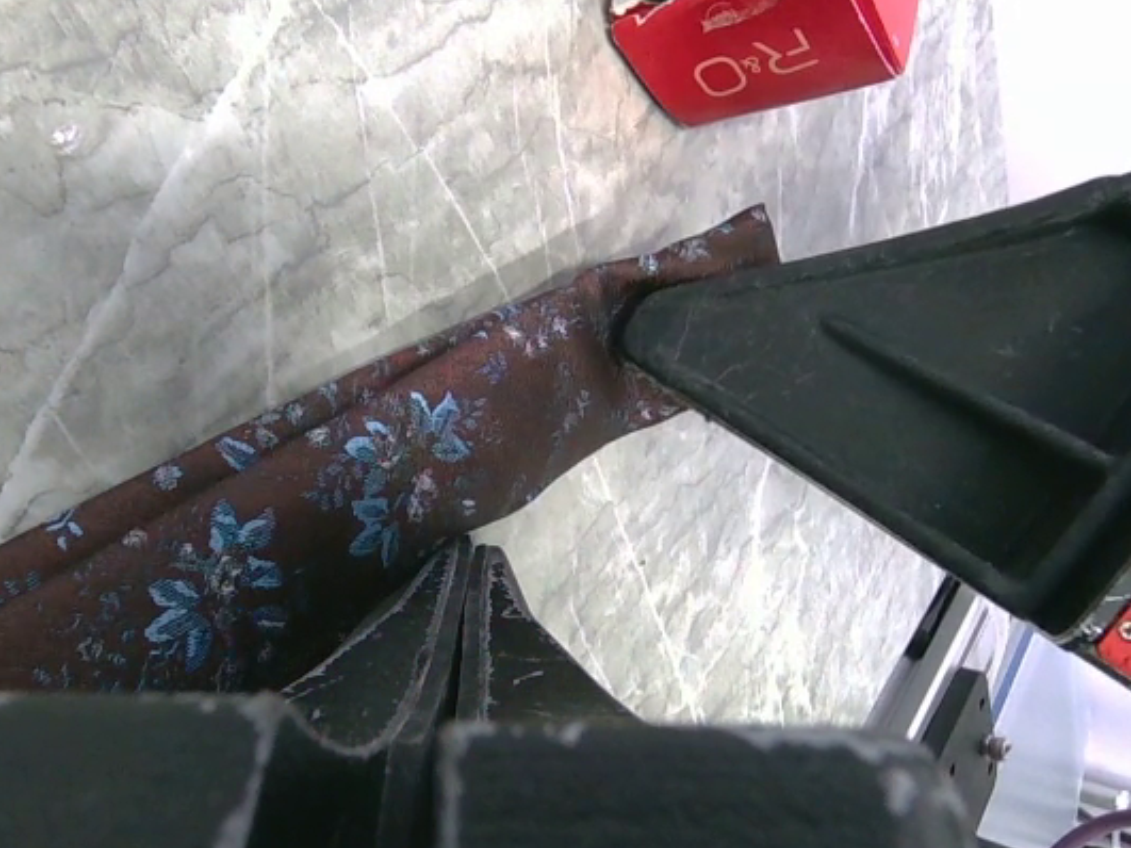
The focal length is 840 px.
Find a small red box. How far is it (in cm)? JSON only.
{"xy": [729, 30], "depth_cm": 16.3}
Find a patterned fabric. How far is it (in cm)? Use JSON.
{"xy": [233, 563], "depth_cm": 11.5}
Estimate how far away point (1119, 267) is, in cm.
12.4
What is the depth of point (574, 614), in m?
0.179
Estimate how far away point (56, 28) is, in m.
0.103
